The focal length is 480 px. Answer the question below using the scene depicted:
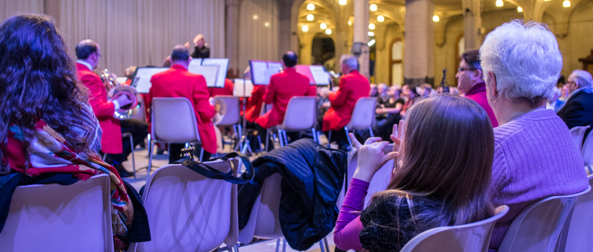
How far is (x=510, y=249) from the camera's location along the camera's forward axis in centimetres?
111

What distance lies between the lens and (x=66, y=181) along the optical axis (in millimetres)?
1267

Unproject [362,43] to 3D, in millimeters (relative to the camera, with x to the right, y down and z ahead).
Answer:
(1374, -1714, 9834)

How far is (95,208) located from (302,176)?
710 mm

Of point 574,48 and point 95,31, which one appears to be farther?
point 574,48

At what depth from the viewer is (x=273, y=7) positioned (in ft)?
45.1

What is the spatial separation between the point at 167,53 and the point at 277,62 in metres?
7.32

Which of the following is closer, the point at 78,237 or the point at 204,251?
the point at 78,237

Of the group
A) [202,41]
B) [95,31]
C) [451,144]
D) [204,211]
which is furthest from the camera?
[95,31]

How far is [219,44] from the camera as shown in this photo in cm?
1291

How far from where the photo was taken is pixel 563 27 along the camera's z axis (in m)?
17.1

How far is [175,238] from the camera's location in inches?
62.4

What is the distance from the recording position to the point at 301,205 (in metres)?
1.81

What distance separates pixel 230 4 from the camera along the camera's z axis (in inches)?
507

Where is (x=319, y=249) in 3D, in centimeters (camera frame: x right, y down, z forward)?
(13, 69, 265)

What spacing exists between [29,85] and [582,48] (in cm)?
1925

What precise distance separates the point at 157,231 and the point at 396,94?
6.25 metres

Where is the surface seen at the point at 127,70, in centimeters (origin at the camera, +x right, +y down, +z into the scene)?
(-238, -79, 672)

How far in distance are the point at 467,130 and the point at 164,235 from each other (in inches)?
41.2

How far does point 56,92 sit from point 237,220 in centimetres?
75

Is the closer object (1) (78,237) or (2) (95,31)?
(1) (78,237)

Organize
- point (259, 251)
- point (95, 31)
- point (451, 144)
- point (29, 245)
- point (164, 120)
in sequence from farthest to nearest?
point (95, 31) > point (164, 120) > point (259, 251) > point (29, 245) > point (451, 144)

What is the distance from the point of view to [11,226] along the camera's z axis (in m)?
1.24
